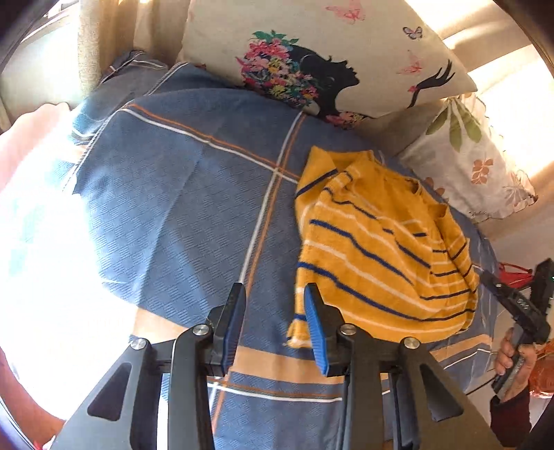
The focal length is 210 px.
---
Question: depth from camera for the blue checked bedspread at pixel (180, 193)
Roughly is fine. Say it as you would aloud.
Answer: Twenty centimetres.

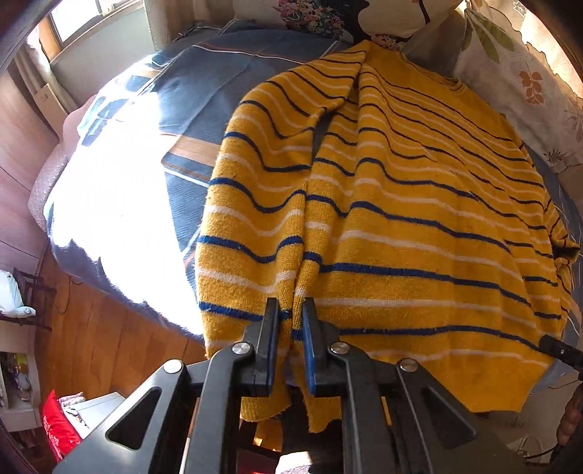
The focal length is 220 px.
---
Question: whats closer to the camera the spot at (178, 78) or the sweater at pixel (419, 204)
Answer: The sweater at pixel (419, 204).

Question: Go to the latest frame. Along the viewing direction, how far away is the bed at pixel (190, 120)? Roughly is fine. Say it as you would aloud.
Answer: Twenty-one centimetres.

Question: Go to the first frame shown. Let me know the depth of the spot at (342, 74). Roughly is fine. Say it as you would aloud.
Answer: Twenty centimetres.

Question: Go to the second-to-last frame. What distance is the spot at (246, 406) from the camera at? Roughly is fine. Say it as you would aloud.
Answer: Fifteen centimetres.

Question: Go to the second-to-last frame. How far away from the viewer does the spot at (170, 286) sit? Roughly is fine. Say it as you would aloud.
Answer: Seventeen centimetres.

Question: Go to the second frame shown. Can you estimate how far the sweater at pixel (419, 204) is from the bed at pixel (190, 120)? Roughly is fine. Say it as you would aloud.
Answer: Twenty-five centimetres.

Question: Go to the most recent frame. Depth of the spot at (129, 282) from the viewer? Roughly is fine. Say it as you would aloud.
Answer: Fifteen centimetres.

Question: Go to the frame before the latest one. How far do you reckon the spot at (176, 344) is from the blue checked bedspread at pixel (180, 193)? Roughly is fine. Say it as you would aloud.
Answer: Sixteen centimetres.

